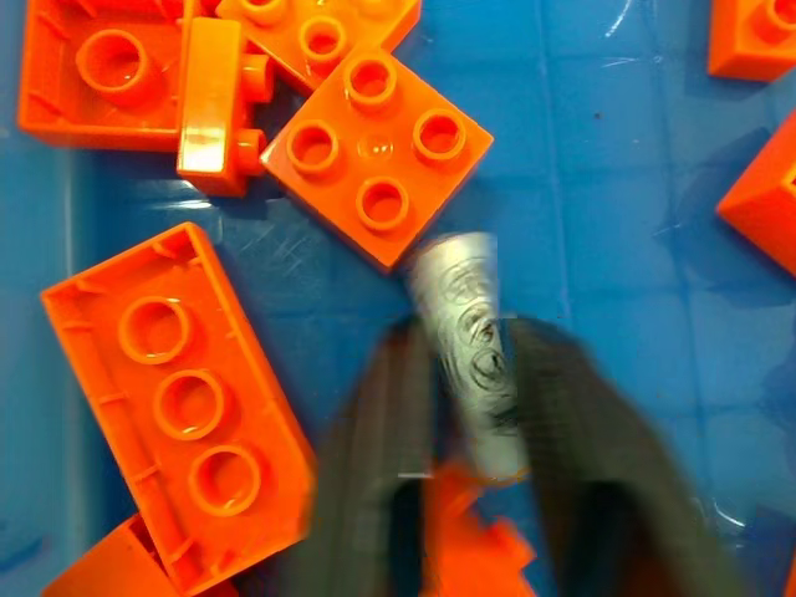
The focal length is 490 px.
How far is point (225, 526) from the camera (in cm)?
8.8
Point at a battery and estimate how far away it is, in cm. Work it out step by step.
Position in the image: (469, 347)
Edge pixels: (448, 236), (484, 477)
Size in pixels = √((484 - 448)² + (477 - 236)²) = 244 px
Actual size ≈ 4.6 cm
Depth = focal length × actual size / size in pixels = 490 × 4.6 / 244 = 9.2 cm
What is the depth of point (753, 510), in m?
0.109
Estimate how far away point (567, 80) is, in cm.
11.9
